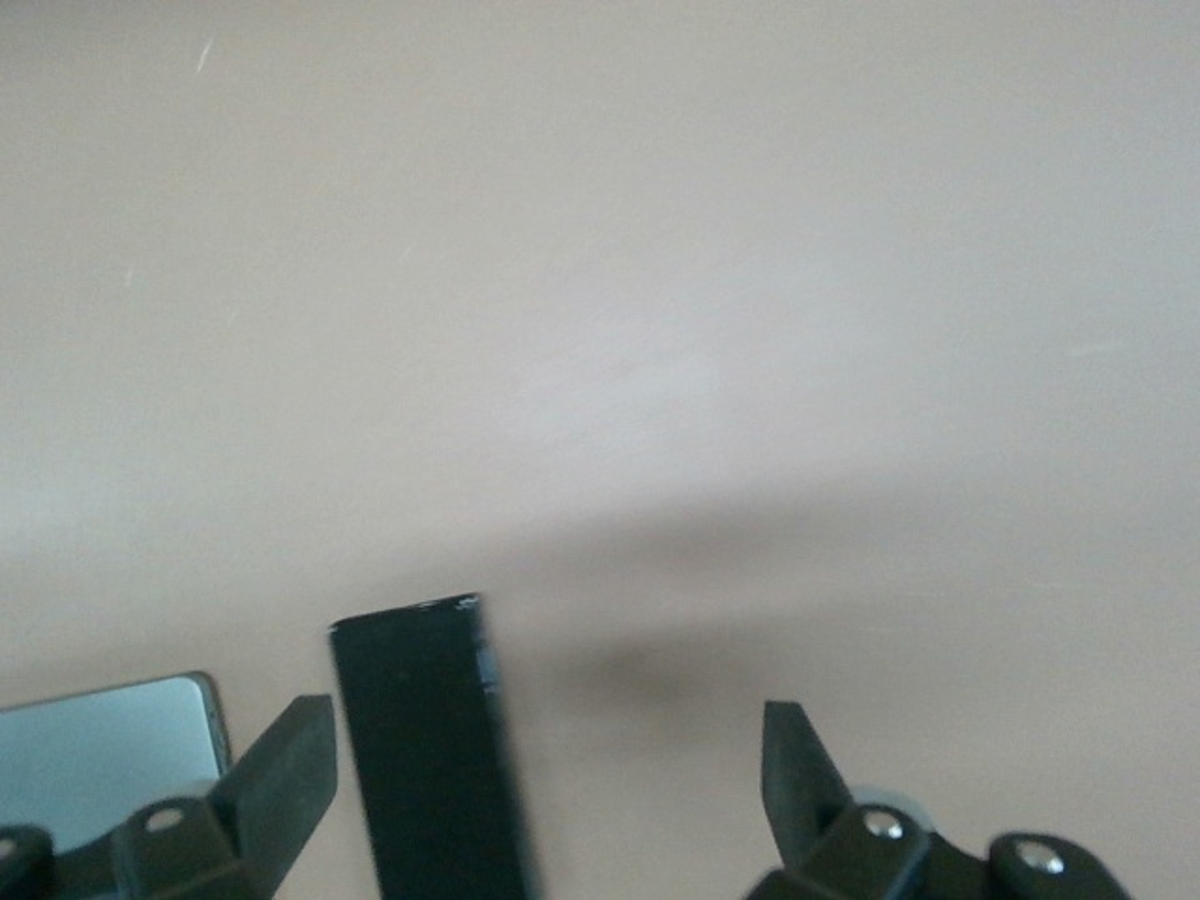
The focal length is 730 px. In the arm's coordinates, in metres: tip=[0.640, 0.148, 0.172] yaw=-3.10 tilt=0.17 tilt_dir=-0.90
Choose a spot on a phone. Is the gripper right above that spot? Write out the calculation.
Phone: pixel (85, 758)
Spot straight below the gripper: (616, 592)
Error right in the picture: about -0.251 m
Error up in the picture: about -0.077 m
Picture right, in the arm's axes = (cos(yaw), sin(yaw)) = (cos(-3.10), sin(-3.10)) = (-0.999, -0.042)
Picture up, in the arm's axes = (-sin(yaw), cos(yaw)) = (0.042, -0.999)
Move = error right * picture right + error up * picture up = -0.251 * (-0.999, -0.042) + (-0.077) * (0.042, -0.999) = (0.248, 0.087) m
Goal = tip + move = (0.640, 0.148) + (0.248, 0.087) = (0.888, 0.235) m
Length of the move = sqrt(0.248^2 + 0.087^2) = 0.263 m
Lined up (within 0.02 m)? 0.263 >= 0.02, so no
